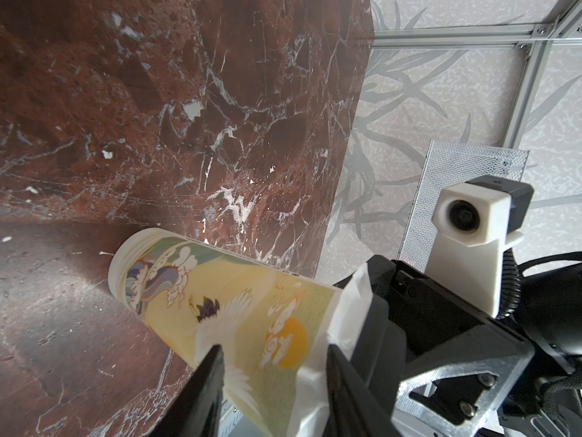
Give me the range from the camera to the spot at (274, 383). I need it in centimeters. Tell me briefly.

10.3 cm or so.

How far into the scene is the spot at (32, 56), counting from the camera, in centimeters? Answer in a sentence.

The camera is 10.8 cm from the spot at (32, 56).

For my depth test, please say which of the spot at (88, 15) and the spot at (200, 197) is the farther object. Answer in a sentence.

It's the spot at (200, 197).

Who is nearer to the camera, the spot at (152, 188) or the spot at (565, 48)? Answer in a sentence.

The closer one is the spot at (152, 188).

Quick one: depth of the spot at (529, 199), in centimeters? Tell me briefly.

16.1 cm.

If you stretched a string from the spot at (565, 48) straight to the spot at (529, 199), how long would it be, in centimeters? Tell me briefly.

Somewhere around 71.6 cm.

Could you work out the distance between the spot at (152, 188) and the spot at (88, 15), in centimeters? Tell me briefly.

About 9.9 cm, straight-line.

